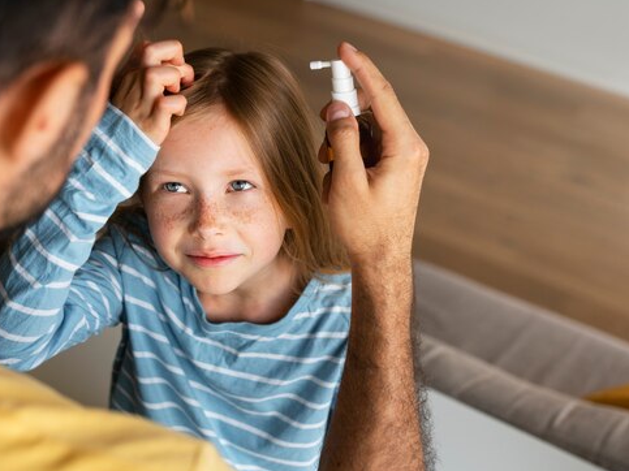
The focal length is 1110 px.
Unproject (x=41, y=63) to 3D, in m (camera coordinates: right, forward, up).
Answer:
(-0.16, 0.66, 0.10)

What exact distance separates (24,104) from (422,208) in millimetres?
2651

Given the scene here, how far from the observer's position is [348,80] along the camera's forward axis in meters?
1.11

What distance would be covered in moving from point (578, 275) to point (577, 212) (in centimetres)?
29

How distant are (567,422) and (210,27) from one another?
9.41ft

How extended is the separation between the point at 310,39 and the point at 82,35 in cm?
352

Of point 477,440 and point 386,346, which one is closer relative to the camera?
point 386,346

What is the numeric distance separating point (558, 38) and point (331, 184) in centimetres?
316

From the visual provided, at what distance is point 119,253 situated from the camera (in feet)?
4.27

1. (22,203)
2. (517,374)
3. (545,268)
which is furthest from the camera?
(545,268)

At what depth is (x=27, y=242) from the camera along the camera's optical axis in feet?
3.68

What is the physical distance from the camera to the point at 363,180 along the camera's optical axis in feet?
3.45

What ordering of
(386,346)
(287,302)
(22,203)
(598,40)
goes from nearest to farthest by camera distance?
(22,203) < (386,346) < (287,302) < (598,40)

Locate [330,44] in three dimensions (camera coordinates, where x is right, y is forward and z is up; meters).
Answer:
(0.06, 4.10, 0.70)

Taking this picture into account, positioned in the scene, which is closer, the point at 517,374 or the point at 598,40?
the point at 517,374

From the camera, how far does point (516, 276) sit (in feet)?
10.0

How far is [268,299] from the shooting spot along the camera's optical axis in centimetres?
133

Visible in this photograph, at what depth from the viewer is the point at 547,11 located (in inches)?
159

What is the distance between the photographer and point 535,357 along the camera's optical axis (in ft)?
6.81

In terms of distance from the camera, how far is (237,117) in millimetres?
1224

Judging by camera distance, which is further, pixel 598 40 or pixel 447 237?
pixel 598 40

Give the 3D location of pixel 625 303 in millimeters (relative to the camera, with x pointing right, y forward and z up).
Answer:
(832, 2988, -183)

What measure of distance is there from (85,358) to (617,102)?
9.05 feet
